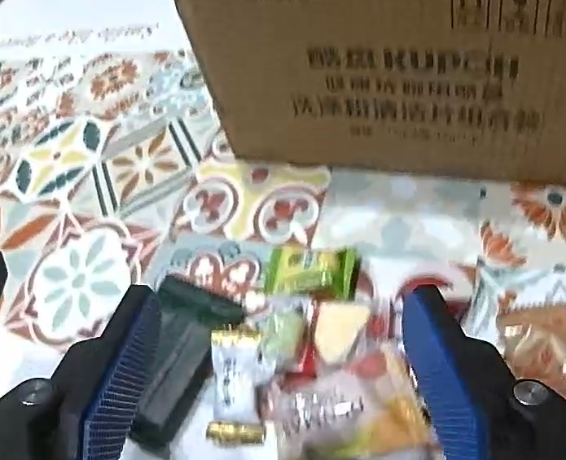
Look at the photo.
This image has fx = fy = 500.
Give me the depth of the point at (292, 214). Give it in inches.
around 11.5 inches
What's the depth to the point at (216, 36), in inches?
around 9.4 inches
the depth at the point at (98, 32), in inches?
around 19.6 inches
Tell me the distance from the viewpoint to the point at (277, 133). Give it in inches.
around 11.5 inches
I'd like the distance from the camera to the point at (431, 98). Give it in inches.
around 9.2 inches
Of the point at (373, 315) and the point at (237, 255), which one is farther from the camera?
the point at (237, 255)
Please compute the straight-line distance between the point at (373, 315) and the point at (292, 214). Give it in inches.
around 3.3 inches
